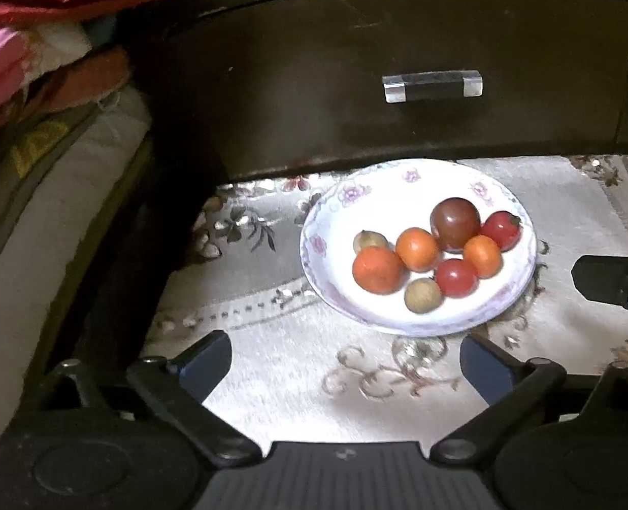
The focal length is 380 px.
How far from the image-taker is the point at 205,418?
2.82 inches

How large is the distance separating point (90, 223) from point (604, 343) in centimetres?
41.1

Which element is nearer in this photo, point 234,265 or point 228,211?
point 234,265

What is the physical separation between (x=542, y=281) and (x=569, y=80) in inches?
8.22

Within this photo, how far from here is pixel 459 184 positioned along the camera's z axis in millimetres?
319

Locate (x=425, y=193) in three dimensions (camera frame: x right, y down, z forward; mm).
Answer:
(102, -57, 332)

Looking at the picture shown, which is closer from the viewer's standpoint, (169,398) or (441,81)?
(169,398)

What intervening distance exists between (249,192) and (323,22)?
0.635ft

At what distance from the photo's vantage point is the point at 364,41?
0.289m

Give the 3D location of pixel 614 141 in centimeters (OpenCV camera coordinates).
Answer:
(34.3, -13.1, 31.8)

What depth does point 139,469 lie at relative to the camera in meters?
0.052

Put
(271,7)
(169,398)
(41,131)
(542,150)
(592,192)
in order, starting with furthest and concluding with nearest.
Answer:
(542,150), (592,192), (271,7), (41,131), (169,398)

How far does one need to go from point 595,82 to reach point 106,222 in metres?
0.490

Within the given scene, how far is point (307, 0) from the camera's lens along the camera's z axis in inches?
10.44

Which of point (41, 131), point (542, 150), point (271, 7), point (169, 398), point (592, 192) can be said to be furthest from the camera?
point (542, 150)

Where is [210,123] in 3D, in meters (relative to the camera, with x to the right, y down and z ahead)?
(-0.109, -0.135, 0.364)

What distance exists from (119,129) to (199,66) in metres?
0.097

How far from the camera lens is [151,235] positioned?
35.1 centimetres

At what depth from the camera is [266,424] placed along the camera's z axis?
23.4cm

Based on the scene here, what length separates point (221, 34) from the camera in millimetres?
292

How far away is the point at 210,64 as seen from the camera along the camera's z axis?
1.035ft

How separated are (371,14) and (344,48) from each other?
0.040 m

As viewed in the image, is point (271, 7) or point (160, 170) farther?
point (160, 170)
